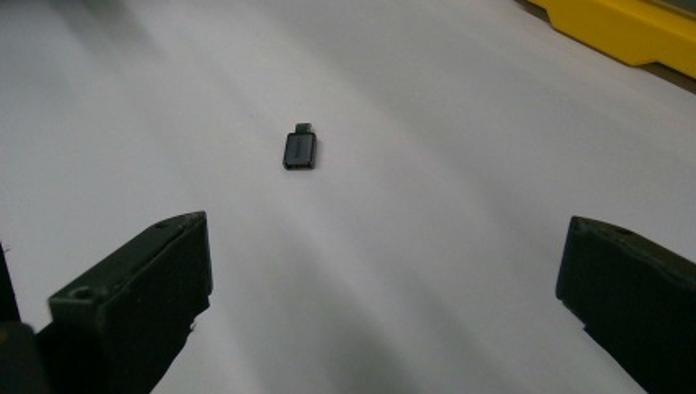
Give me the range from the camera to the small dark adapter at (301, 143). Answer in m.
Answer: 0.175 meters.
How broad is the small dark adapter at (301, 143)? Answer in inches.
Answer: Maybe 0.6 inches.
